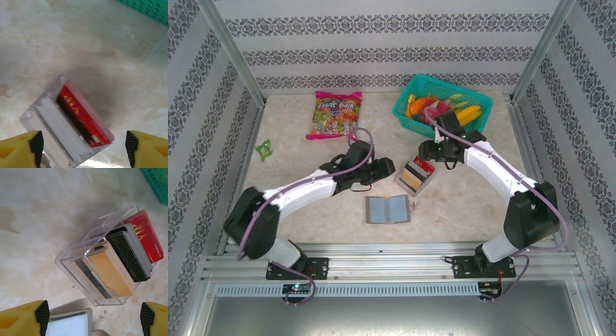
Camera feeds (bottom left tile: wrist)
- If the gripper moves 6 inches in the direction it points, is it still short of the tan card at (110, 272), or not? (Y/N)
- N
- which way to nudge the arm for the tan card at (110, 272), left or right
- I'd say right.
